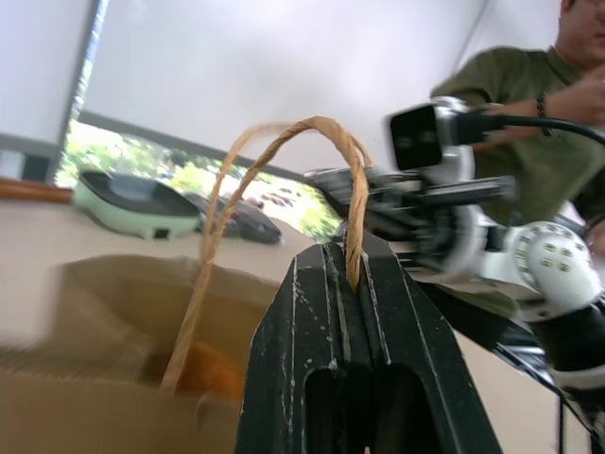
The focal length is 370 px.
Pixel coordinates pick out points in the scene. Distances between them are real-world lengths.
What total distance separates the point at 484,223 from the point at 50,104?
0.78 meters

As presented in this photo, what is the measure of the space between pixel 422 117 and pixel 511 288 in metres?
0.14

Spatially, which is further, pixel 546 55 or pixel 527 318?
pixel 546 55

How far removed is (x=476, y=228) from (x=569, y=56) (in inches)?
37.11

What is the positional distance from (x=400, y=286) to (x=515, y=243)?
9.86 inches

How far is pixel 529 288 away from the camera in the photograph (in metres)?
0.27

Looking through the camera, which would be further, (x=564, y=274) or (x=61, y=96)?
(x=61, y=96)

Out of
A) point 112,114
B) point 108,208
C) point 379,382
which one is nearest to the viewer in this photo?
point 379,382

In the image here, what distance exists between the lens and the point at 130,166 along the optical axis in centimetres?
61.1

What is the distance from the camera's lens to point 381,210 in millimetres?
225

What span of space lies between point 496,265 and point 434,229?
0.253ft

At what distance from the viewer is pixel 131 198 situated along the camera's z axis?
59.5 cm

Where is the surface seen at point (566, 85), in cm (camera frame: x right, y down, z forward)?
(63.4, -34.0, 89.0)

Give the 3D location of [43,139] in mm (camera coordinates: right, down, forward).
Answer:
(-496, -165, 700)

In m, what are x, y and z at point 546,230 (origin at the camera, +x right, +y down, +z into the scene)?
(0.181, 0.003, 0.276)

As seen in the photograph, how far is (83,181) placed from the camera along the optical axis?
0.57 meters

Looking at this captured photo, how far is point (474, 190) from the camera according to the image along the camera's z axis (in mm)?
204

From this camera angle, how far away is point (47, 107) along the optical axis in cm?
68.9

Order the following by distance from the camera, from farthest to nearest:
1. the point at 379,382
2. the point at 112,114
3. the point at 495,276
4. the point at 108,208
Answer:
the point at 112,114
the point at 108,208
the point at 495,276
the point at 379,382

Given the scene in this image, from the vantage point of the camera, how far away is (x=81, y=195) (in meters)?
0.56

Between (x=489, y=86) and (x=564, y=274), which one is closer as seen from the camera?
(x=564, y=274)

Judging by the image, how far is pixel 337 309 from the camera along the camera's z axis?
65 mm

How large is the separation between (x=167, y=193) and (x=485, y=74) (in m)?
0.79
